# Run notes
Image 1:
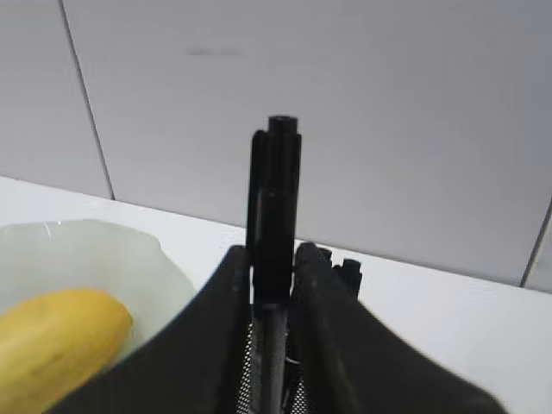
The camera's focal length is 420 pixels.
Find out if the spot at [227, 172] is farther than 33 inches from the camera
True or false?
false
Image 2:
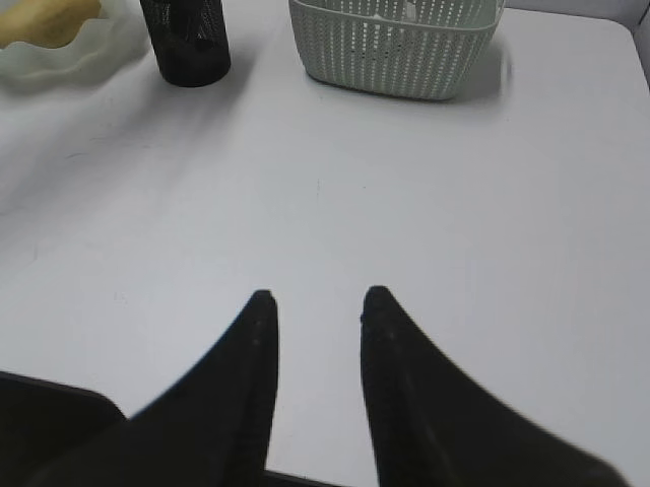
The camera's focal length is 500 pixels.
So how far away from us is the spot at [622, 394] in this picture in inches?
roughly 12.8 inches
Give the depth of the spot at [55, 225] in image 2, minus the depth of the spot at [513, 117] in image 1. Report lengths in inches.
5.8 inches
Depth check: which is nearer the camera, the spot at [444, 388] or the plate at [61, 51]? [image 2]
the spot at [444, 388]
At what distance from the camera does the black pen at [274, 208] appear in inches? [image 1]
roughly 4.3 inches
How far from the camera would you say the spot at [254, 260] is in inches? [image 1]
roughly 4.5 inches
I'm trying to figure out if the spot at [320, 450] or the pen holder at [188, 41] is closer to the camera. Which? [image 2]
the spot at [320, 450]
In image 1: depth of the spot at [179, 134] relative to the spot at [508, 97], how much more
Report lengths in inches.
roughly 3.9 inches
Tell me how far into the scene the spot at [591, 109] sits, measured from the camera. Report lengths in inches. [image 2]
roughly 19.6 inches
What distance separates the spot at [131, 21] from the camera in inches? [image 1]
roughly 12.4 inches
